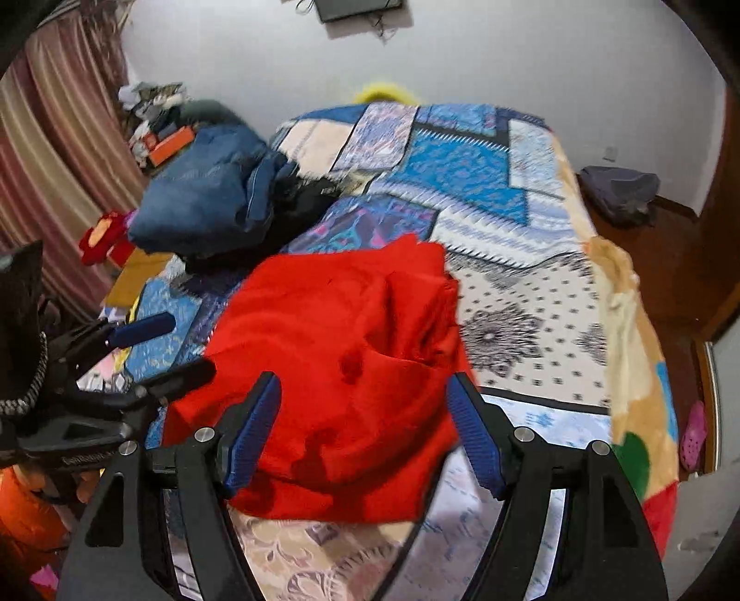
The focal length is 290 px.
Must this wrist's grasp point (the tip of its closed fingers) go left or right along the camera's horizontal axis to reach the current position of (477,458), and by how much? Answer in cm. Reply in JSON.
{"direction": "right", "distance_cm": 3.7}

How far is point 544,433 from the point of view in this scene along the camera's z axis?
0.15 m

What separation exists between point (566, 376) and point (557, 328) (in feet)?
0.17

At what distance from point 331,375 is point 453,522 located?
131 mm

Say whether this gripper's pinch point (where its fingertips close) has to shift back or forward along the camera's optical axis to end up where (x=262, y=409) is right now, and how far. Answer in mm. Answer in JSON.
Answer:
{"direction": "back", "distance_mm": 39}

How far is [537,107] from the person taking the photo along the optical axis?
941mm

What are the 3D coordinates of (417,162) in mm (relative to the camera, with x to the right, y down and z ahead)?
(123, -293, 529)

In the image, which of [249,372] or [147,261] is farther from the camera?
[147,261]

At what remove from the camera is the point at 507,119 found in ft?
1.76

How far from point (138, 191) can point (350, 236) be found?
1865mm

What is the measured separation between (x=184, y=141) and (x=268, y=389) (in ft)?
5.66

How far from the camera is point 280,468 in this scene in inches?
6.07

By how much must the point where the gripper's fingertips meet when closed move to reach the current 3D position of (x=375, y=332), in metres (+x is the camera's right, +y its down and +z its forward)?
(0.009, -0.020, 0.038)

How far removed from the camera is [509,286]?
1.005 ft

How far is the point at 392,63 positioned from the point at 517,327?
140.5cm

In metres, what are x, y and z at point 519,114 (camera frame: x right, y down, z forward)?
(0.427, -0.502, 0.542)

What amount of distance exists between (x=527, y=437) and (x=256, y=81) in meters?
1.84

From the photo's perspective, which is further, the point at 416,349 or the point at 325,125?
the point at 325,125

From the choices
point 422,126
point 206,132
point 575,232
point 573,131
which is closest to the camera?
point 575,232

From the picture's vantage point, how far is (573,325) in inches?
8.20

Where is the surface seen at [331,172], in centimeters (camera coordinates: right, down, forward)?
(-5.8, -29.3, 58.6)

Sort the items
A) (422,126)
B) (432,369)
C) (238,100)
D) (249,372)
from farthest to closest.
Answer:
(238,100) → (422,126) → (249,372) → (432,369)

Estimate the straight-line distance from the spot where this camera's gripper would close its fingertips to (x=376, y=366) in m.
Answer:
0.03

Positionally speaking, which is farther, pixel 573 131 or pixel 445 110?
pixel 573 131

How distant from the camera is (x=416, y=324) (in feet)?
0.58

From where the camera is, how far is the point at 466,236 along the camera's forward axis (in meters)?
0.37

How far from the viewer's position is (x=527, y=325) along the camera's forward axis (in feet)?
0.77
